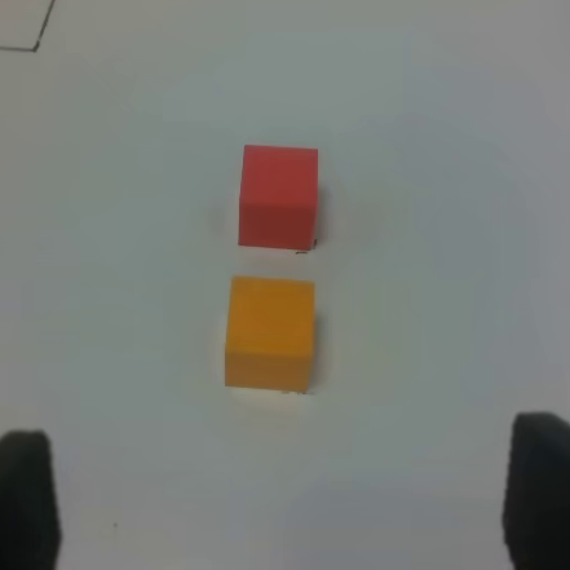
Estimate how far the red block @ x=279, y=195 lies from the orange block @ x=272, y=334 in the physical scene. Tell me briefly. About 8.2 cm.
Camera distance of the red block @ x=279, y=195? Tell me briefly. Estimated at 41.0 cm.
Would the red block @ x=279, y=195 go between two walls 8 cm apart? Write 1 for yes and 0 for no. 1
